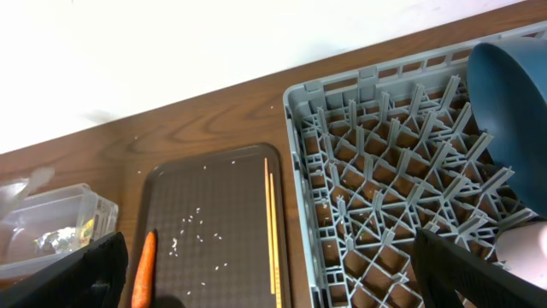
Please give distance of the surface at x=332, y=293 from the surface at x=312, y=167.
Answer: About 8.2 inches
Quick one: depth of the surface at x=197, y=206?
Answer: About 21.4 inches
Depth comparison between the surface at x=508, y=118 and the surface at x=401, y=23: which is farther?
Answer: The surface at x=401, y=23
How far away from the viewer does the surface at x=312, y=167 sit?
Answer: About 20.0 inches
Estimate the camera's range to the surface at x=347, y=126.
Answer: About 20.8 inches
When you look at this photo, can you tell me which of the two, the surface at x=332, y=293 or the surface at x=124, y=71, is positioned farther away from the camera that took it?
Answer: The surface at x=124, y=71
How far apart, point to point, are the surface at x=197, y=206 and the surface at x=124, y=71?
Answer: About 13.4 inches
